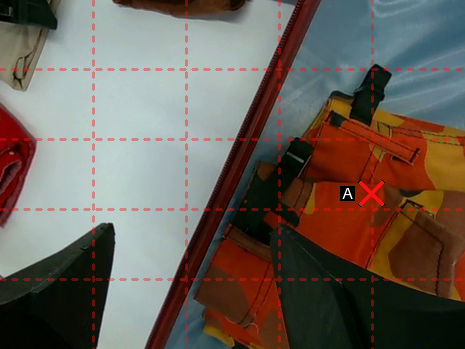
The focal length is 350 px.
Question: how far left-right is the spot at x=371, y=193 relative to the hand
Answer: Right by 124 mm.

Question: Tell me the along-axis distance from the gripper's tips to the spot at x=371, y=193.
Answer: 70 mm.

